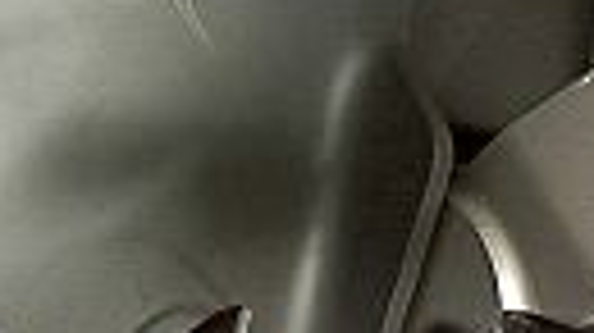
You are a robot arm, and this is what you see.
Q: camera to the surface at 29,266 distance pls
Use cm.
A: 15.7 cm
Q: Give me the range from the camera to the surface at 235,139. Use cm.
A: 17.6 cm
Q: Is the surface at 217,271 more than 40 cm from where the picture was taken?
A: No
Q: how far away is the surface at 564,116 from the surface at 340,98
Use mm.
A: 87 mm
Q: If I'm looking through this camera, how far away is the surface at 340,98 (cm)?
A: 18.7 cm
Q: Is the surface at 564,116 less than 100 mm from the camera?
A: No
